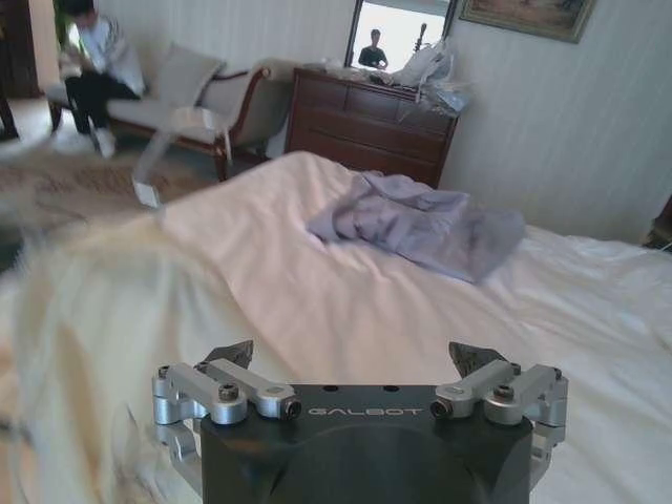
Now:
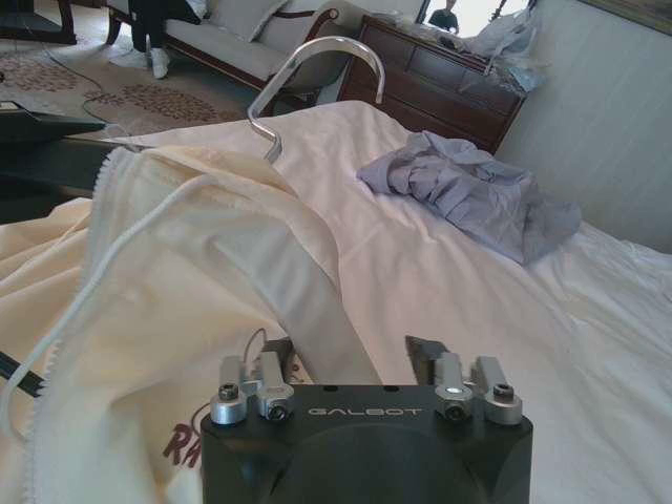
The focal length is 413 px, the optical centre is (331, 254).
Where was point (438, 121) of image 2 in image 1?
[384, 151]
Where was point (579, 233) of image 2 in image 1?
[525, 238]
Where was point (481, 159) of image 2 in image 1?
[418, 191]
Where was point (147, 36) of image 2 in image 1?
[90, 118]
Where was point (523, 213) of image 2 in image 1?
[467, 233]
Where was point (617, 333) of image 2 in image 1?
[568, 331]
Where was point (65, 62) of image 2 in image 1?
[10, 159]
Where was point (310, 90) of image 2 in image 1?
[257, 143]
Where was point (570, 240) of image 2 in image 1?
[518, 248]
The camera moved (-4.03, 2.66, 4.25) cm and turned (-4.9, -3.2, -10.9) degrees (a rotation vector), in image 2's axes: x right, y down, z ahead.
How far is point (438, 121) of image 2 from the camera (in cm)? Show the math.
Match in image 1: (384, 151)
Lens distortion: small
With the camera's turn undone = (384, 151) rotated by (4.9, 3.2, 10.9) degrees = (432, 126)
Parallax in x = 432 - 438 = -6 px, too small to triangulate
Estimated depth ≈ 271.3 cm
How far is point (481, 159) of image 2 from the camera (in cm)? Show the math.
Match in image 1: (418, 191)
Lens distortion: small
With the camera's turn undone = (418, 191) rotated by (4.9, 3.2, 10.9) degrees = (458, 174)
Parallax in x = 458 - 481 = -23 px
Pixels from centre = 458 - 331 = 127 px
Depth = (focal length · move right - pixels from centre · move ahead) / parallax = (413 · (-4.03) - 127 · 4.25) / (-23) = (-1664.39 - 539.75) / (-23) = -2204.14 / (-23) = 95.8 cm
